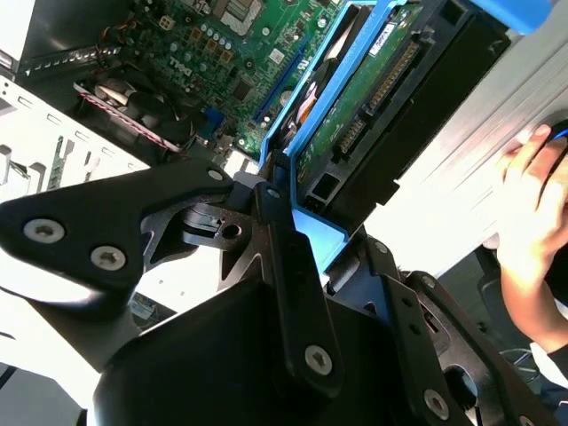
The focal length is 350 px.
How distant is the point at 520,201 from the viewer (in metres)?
0.396

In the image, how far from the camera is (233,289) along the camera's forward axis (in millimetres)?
81

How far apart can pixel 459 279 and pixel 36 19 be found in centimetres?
153.8

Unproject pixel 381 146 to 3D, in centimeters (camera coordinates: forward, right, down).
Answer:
(11.8, 3.3, -2.2)

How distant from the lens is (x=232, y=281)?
0.104 m

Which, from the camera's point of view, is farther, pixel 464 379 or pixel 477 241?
pixel 477 241

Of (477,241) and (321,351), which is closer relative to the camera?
(321,351)

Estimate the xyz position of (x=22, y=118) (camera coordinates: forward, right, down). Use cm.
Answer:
(44.0, -33.0, -11.8)

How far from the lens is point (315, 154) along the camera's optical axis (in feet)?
0.448

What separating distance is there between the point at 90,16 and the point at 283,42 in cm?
17.8

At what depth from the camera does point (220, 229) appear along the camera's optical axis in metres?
0.117

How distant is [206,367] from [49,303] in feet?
0.103

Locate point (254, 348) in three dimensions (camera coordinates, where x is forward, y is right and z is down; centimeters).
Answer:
(6.9, -0.6, 2.7)

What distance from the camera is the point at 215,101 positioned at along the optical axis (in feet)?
1.301

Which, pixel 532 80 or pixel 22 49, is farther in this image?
pixel 532 80

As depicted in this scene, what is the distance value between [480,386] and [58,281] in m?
0.103

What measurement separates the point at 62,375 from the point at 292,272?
50 millimetres

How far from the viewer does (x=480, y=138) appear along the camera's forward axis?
41.5cm

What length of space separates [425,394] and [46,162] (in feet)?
1.771

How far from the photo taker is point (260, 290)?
3.28 inches

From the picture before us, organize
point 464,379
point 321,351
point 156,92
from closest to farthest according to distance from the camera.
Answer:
1. point 321,351
2. point 464,379
3. point 156,92

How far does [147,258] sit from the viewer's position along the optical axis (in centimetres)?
9.3

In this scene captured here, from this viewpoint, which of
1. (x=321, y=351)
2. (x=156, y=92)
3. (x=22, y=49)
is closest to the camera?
(x=321, y=351)
